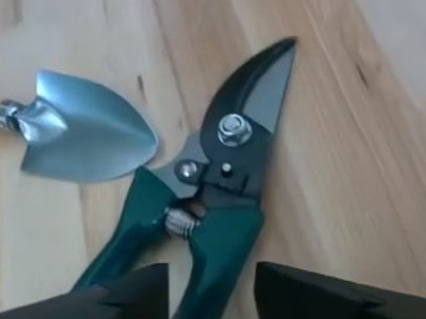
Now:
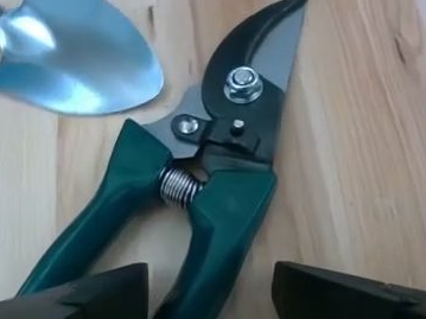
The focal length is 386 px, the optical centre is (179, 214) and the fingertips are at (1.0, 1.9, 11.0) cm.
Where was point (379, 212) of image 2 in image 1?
[361, 225]
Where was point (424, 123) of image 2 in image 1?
[392, 136]
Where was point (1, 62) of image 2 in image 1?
[28, 149]
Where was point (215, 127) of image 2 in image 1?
[209, 170]
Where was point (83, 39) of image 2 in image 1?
[87, 119]
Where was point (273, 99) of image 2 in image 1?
[261, 139]
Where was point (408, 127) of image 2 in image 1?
[378, 142]
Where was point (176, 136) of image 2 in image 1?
[179, 179]
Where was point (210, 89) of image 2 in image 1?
[206, 135]
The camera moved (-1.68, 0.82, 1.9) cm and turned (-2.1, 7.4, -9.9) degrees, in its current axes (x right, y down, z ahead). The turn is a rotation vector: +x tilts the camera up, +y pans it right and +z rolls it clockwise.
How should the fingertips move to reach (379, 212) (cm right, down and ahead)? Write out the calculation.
In image 1: (361, 225)
Lens distortion: small
Without the rotation = (361, 225) rotated by (2.1, -7.4, 9.9) degrees = (300, 236)
Shift in x = 300 - 379 = -79 px
Pixels from centre = 300 - 179 = 121 px
Depth = (focal length × move right - pixels from centre × move ahead) / shift = (386 × (-1.68) - 121 × 1.9) / (-79) = (-648.48 - 229.9) / (-79) = -878.38 / (-79) = 11.1 cm
Right of the camera = (x - centre x) × depth / focal length = (379 - 179) × 11.1 / 386 = 5.8 cm
Down from the camera = (y - centre y) × depth / focal length = (212 - 214) × 11.1 / 386 = -0.1 cm
Offset = (right, down, depth) - fingertips = (5.8, -0.1, 11.1) - (1.0, 1.9, 11.0) = (4.8, -2.0, 0.1) cm
Is that point where the fingertips would close? maybe
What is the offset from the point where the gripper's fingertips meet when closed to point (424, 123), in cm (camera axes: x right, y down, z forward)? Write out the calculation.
In image 1: (392, 136)
Lens distortion: small
Without the rotation = (392, 136) rotated by (2.1, -7.4, 9.9) degrees = (343, 158)
Shift in x = 343 - 424 = -81 px
Pixels from centre = 343 - 179 = 164 px
Depth = (focal length × move right - pixels from centre × move ahead) / shift = (386 × (-1.68) - 164 × 1.9) / (-81) = (-648.48 - 311.6) / (-81) = -960.08 / (-81) = 11.9 cm
Right of the camera = (x - centre x) × depth / focal length = (424 - 179) × 11.9 / 386 = 7.6 cm
Down from the camera = (y - centre y) × depth / focal length = (123 - 214) × 11.9 / 386 = -2.8 cm
Offset = (right, down, depth) - fingertips = (7.6, -2.8, 11.9) - (1.0, 1.9, 11.0) = (6.6, -4.7, 0.9) cm
Is that point where the fingertips would close? no
